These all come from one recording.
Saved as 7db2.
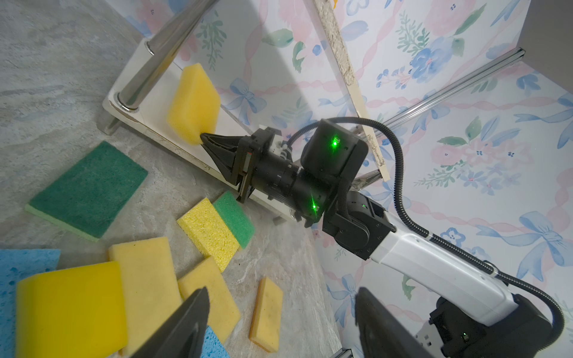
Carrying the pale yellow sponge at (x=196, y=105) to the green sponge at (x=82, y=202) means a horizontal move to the left in the frame.
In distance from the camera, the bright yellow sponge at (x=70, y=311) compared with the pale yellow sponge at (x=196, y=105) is closer.
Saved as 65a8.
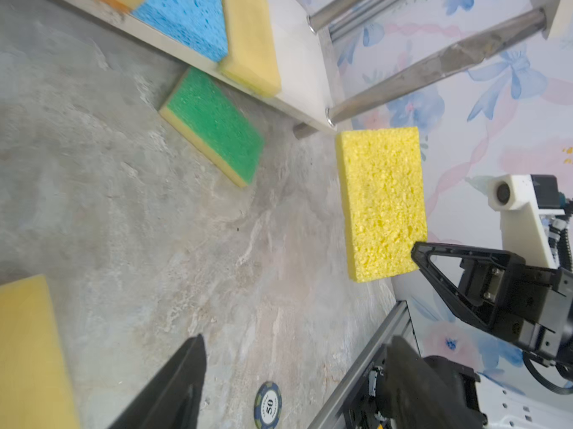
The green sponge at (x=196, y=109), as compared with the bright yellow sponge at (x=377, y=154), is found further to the left in the image.
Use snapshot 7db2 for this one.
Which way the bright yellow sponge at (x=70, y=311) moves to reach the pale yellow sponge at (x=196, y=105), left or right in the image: right.
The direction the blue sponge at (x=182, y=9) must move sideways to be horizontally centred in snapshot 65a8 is right.
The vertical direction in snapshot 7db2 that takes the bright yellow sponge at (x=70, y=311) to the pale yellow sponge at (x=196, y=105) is up.
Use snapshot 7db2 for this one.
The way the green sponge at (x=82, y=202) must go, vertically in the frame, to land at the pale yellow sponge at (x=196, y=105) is up.
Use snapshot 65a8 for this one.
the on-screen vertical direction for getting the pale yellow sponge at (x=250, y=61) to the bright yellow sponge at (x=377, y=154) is down
